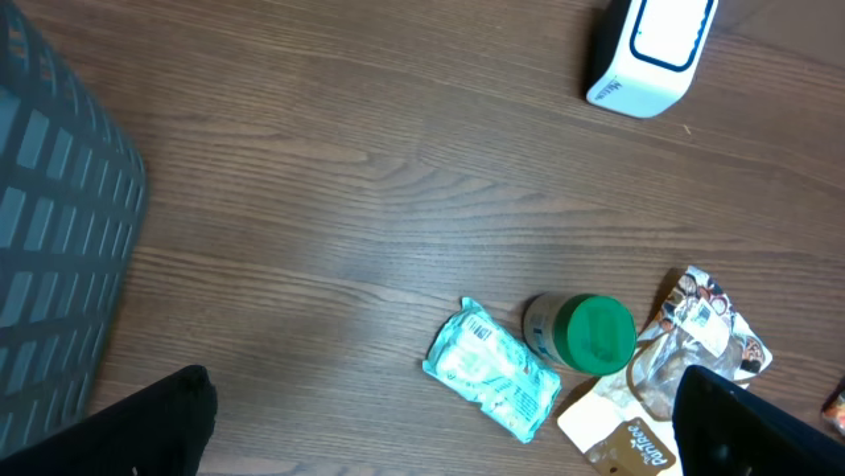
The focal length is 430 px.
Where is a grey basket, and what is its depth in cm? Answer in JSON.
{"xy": [71, 167], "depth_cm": 24.1}
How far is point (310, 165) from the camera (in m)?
0.400
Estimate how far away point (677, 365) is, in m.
0.426
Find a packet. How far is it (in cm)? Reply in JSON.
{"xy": [479, 361], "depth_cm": 39.0}
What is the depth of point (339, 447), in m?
0.380
